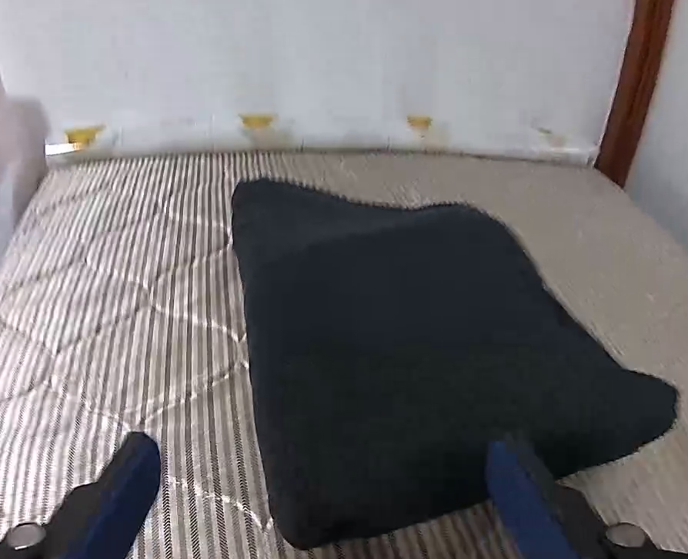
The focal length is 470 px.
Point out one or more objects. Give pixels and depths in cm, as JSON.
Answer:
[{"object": "dark navy garment", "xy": [410, 362], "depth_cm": 26.8}, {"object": "striped bed", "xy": [87, 331], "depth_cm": 34.4}]

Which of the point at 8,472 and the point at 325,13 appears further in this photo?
the point at 325,13

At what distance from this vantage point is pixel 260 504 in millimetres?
253

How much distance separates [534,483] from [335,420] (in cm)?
15.5

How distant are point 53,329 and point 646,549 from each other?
0.41 metres

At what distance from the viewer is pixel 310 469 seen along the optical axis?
212 millimetres

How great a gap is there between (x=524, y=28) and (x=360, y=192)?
43.5 centimetres

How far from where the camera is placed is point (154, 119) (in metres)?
0.61

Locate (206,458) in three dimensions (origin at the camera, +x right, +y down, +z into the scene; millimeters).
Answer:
(-86, 111, 271)

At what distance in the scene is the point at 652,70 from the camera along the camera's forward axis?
0.69m

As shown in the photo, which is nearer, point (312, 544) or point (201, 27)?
point (312, 544)

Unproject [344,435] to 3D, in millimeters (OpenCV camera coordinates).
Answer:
(0, 77, 224)

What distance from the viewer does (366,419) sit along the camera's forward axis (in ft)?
0.76

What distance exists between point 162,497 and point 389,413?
14.6 cm

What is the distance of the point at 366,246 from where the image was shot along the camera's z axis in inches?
14.08

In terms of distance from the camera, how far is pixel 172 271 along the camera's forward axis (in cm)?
41.6

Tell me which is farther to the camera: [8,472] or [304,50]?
[304,50]

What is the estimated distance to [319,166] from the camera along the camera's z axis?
613 mm
